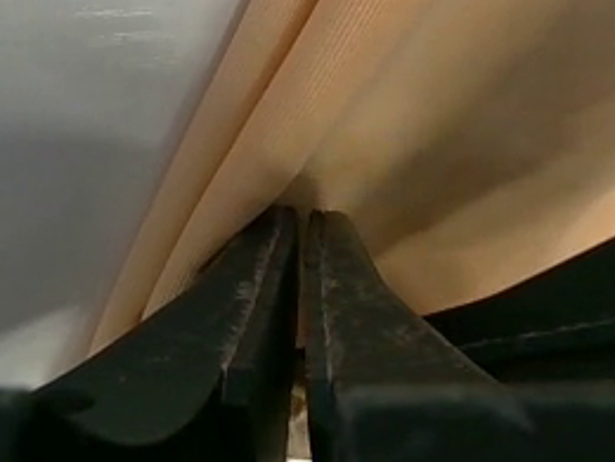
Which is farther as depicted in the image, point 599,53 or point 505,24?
point 599,53

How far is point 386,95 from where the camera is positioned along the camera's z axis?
0.471ft

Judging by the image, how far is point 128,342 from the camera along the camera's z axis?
9.3 cm

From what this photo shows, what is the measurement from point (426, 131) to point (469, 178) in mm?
23

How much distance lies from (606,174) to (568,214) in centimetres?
1.3

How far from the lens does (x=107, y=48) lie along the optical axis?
0.367ft

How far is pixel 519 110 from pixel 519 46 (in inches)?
0.68

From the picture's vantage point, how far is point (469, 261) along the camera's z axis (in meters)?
0.197

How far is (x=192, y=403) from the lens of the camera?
0.244 feet

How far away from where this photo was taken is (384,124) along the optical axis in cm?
14.8

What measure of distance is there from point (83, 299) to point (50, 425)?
0.346ft

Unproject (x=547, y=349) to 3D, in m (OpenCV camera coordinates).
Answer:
(0.034, 0.017, 0.133)

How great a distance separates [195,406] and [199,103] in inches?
2.46

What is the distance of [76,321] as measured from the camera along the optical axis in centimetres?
14.2

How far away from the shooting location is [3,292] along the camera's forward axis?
12.9cm

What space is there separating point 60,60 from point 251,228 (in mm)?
38

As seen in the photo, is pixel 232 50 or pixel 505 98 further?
pixel 505 98

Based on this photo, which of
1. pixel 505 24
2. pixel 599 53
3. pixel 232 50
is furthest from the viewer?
pixel 599 53

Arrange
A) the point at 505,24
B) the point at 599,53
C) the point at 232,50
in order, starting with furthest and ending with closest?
the point at 599,53 > the point at 505,24 > the point at 232,50

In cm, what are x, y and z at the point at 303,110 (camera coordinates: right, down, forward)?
(0.0, -1.7, 13.1)

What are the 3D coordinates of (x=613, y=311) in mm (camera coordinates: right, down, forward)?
(42, 11, 128)

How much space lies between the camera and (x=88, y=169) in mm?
123
